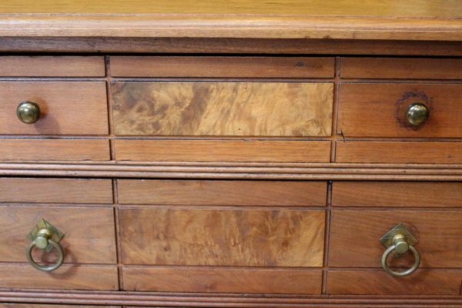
**Question:** Estimate the distance between the camera and the brass hardware seen at x=45, y=243. Answer in a sentence.
**Answer:** The depth of the brass hardware seen at x=45, y=243 is 79.0 cm.

**Question:** Find the distance between point x=206, y=227 and the camera. Tell me briefly.
**Answer:** The image puts point x=206, y=227 at a depth of 80.7 cm.

**Question:** Distance of point x=359, y=40 from the lens? Tell me briefly.
**Answer:** The camera sees point x=359, y=40 at a depth of 73.4 cm.

